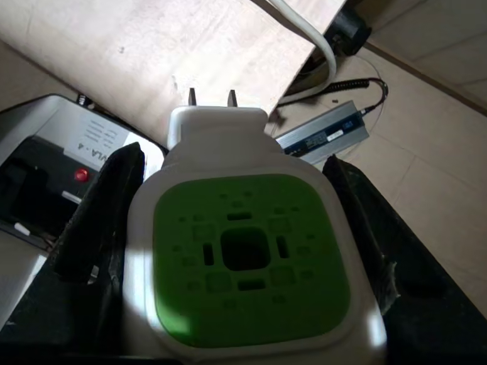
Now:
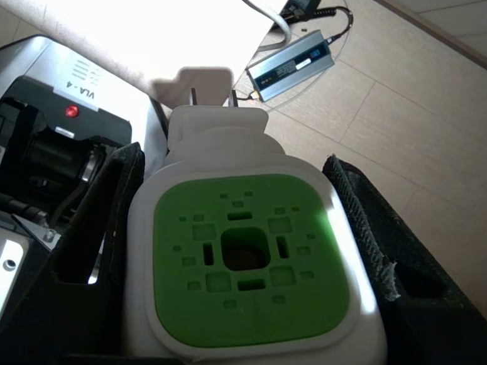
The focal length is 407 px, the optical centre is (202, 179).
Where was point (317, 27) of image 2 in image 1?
[349, 98]
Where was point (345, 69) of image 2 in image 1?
[381, 142]
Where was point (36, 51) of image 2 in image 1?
[49, 111]
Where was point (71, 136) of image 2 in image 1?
[79, 202]
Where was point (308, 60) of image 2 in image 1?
[340, 132]
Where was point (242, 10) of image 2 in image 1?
[277, 21]
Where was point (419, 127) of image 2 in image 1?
[468, 209]
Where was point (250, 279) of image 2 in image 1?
on the gripper
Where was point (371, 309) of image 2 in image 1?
on the gripper
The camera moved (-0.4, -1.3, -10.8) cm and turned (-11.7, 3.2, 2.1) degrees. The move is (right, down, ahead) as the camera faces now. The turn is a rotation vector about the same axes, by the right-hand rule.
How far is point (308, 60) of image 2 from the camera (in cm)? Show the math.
In image 1: (340, 132)
Lens distortion: small
Without the rotation = (340, 132) rotated by (11.7, -3.2, -2.1) degrees = (317, 41)
Shift in y = 41 - 60 = -19 px
Pixels from centre = 41 - 179 = -138 px
Depth = (focal length × move down - pixels from centre × move ahead) / shift = (407 × (-1.3) - (-138) × (-10.8)) / (-19) = (-529.1 - 1490.4) / (-19) = -2019.5 / (-19) = 106.3 cm
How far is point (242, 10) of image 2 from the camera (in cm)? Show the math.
In image 1: (277, 21)
Lens distortion: small
Without the rotation = (277, 21) rotated by (11.7, -3.2, -2.1) degrees = (253, -85)
Shift in y = -85 - 10 = -95 px
Pixels from centre = -85 - 179 = -264 px
Depth = (focal length × move down - pixels from centre × move ahead) / shift = (407 × (-1.3) - (-264) × (-10.8)) / (-95) = (-529.1 - 2851.2) / (-95) = -3380.3 / (-95) = 35.6 cm
